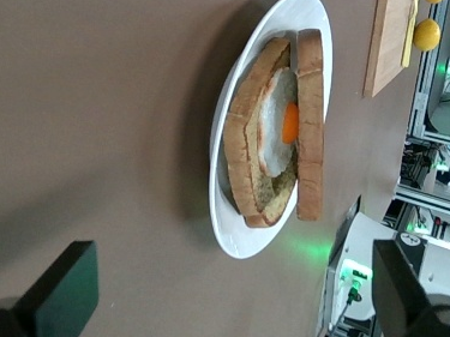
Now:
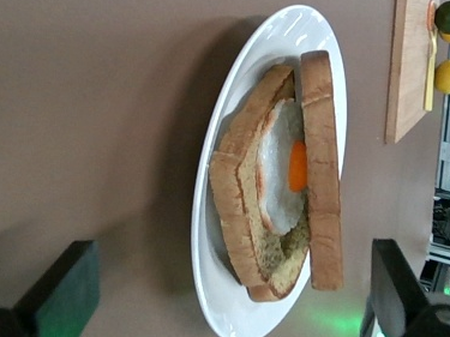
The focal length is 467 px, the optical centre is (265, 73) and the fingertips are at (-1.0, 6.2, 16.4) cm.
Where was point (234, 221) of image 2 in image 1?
[239, 166]
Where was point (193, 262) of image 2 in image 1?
[210, 195]
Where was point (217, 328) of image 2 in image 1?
[224, 245]
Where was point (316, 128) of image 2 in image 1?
[307, 96]
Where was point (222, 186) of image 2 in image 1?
[232, 139]
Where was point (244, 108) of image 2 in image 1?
[249, 75]
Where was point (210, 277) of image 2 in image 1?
[219, 208]
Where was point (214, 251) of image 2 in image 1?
[221, 188]
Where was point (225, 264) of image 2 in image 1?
[228, 198]
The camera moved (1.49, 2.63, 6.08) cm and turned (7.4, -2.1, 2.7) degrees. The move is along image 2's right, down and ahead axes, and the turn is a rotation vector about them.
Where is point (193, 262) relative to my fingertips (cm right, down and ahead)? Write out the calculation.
Match in image 1: (210, 195)
Lens distortion: small
Corrected for the turn = (210, 195) rotated by (-7.4, 2.1, -2.7) degrees = (233, 264)
Disparity in x = 233 - 193 = 40 px
Pixels from centre = 233 - 265 = -32 px
Depth = (focal length * move right - pixels from centre * move ahead) / disparity = (467 * 1.49 - (-32) * 6.08) / 40 = (695.83 - (-194.56)) / 40 = 890.39 / 40 = 22.3 cm
Right of the camera = (x - centre x) * depth / focal length = (193 - 265) * 22.3 / 467 = -3.4 cm
Down from the camera = (y - centre y) * depth / focal length = (262 - 73) * 22.3 / 467 = 9.0 cm
Offset = (right, down, depth) - fingertips = (-3.4, 9.0, 22.3) - (-1.0, 6.2, 16.4) = (-2.4, 2.8, 5.9) cm
Between the fingers? no
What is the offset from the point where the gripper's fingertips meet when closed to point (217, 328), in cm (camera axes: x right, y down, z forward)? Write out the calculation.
Match in image 1: (224, 245)
Lens distortion: small
Corrected for the turn = (224, 245) rotated by (-7.4, 2.1, -2.7) degrees = (249, 318)
Disparity in x = 249 - 217 = 32 px
Pixels from centre = 249 - 265 = -16 px
Depth = (focal length * move right - pixels from centre * move ahead) / disparity = (467 * 1.49 - (-16) * 6.08) / 32 = (695.83 - (-97.28)) / 32 = 793.11 / 32 = 24.8 cm
Right of the camera: about -2.6 cm
Down from the camera: about 13.7 cm
Offset = (right, down, depth) - fingertips = (-2.6, 13.7, 24.8) - (-1.0, 6.2, 16.4) = (-1.6, 7.5, 8.4) cm
Between the fingers? no
